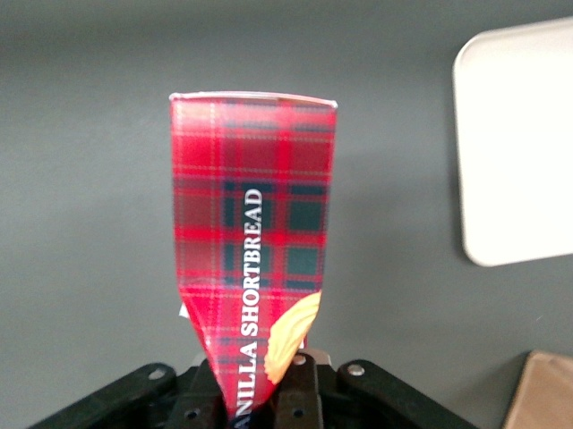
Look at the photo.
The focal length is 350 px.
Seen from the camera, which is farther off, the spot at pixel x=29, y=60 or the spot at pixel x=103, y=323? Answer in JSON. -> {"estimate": "spot at pixel x=103, y=323"}
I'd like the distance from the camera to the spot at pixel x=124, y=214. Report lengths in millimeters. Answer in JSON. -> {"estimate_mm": 410}
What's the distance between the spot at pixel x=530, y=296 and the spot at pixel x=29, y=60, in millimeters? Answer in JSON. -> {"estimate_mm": 656}
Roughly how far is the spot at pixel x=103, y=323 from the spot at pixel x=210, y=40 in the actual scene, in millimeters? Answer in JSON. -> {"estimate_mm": 364}
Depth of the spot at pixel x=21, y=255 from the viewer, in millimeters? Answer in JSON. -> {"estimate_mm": 417}
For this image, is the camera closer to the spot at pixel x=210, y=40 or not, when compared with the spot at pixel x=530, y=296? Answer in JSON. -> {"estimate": true}
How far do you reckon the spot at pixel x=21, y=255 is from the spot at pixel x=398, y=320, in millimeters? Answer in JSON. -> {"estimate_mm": 474}
